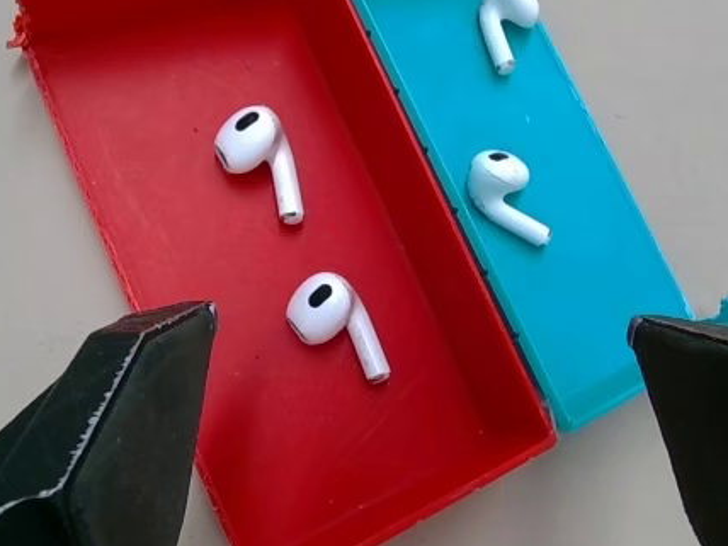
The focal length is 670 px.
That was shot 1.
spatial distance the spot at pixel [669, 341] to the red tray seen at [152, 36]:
0.15 m
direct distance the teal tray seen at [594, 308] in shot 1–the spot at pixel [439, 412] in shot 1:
0.06 m
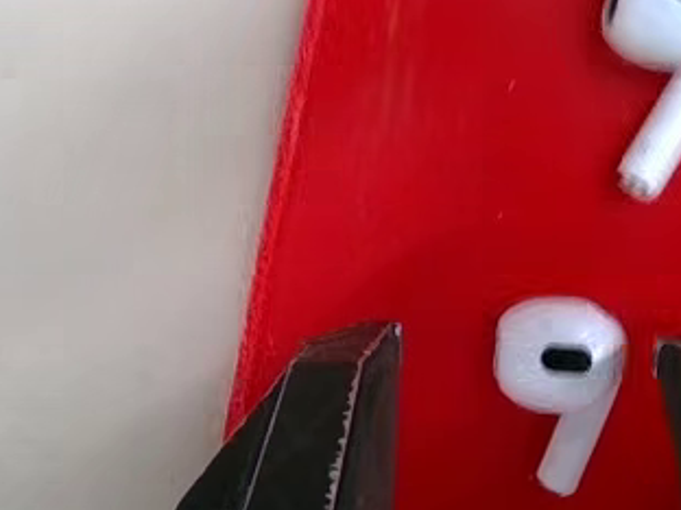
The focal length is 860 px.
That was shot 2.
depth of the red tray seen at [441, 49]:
0.11 m
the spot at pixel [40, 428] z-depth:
0.13 m
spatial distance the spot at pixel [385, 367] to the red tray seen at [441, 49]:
0.04 m
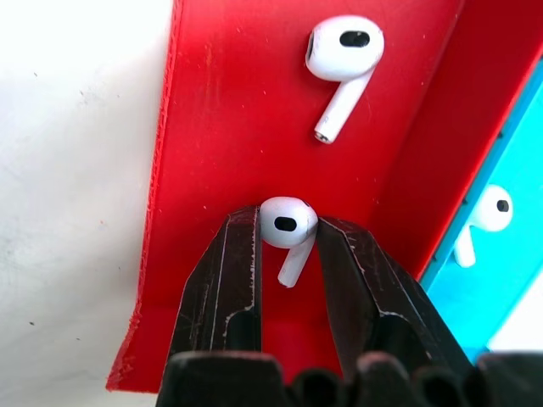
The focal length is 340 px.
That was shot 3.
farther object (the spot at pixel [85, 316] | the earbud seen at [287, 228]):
the spot at pixel [85, 316]
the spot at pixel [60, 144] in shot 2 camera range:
0.11 m
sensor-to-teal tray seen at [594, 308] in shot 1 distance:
0.19 m
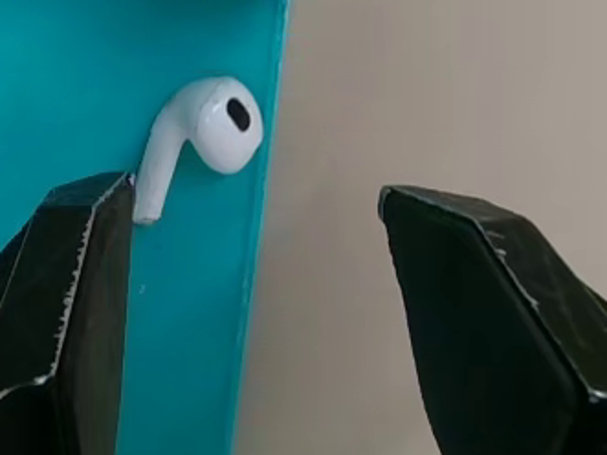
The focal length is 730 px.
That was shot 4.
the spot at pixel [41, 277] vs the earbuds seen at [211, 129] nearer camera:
the spot at pixel [41, 277]
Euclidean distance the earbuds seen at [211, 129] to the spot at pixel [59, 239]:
0.04 m
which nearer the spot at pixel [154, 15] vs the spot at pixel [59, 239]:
the spot at pixel [59, 239]
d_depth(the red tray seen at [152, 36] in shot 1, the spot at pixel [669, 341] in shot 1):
0.09 m
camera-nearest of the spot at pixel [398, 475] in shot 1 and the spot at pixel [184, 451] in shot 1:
the spot at pixel [184, 451] in shot 1
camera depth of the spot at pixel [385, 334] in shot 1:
0.17 m
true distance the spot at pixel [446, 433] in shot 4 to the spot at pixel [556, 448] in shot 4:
0.02 m
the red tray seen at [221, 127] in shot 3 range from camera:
0.09 m
